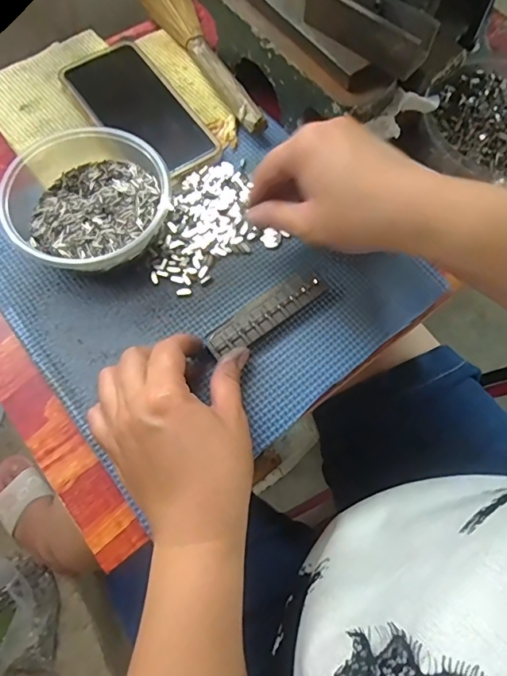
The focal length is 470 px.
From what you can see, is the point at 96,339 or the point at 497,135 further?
the point at 497,135

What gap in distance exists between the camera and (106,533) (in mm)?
293

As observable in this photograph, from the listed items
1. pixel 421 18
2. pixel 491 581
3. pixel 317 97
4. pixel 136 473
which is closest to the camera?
pixel 491 581

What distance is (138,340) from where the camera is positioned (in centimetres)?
33.1

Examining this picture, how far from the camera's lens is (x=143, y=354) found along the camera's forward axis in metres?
0.29

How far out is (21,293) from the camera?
34.3 centimetres

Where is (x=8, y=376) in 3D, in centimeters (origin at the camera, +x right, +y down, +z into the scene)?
(-17.3, 2.7, 33.0)

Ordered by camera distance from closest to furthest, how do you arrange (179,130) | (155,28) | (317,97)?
(317,97)
(179,130)
(155,28)

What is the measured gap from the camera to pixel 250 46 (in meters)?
0.38

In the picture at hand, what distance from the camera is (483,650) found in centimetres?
17.0

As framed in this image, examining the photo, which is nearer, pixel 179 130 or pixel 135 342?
pixel 135 342

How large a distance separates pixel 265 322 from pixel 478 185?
0.15 meters

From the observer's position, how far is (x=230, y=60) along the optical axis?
0.42 m

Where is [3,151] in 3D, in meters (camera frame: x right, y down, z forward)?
(-0.219, -0.163, 0.409)

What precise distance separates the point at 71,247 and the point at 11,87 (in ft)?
0.67

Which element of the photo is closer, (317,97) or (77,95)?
(317,97)

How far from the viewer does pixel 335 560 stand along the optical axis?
32.1cm

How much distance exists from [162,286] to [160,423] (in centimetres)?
13.1

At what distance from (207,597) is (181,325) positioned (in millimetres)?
174

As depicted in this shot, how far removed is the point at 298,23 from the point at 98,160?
181mm

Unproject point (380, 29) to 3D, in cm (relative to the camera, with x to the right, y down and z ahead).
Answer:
(8.5, -20.6, 31.1)

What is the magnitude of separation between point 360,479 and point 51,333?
0.35 metres

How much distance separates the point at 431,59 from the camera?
35.2 cm
